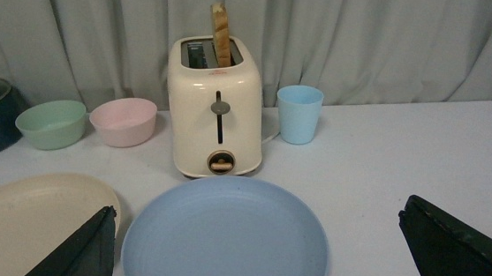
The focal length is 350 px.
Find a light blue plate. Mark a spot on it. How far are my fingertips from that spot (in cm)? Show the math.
Where the fingertips would meet: pixel (243, 208), depth ≈ 10.0 cm
Light blue plate: pixel (224, 256), depth ≈ 40.0 cm
Forward = object depth − fingertip depth = 40.0 − 10.0 = 30.0 cm
Right of the fingertips ≈ 0.2 cm
Down from the fingertips ≈ 12.2 cm
Total distance = √(forward² + right² + down²) = √(30.0² + 0.2² + 12.2²) = 32.4 cm
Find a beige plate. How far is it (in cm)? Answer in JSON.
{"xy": [13, 241], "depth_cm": 42.6}
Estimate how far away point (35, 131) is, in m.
0.576
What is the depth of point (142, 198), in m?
0.497
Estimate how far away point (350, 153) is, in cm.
57.7
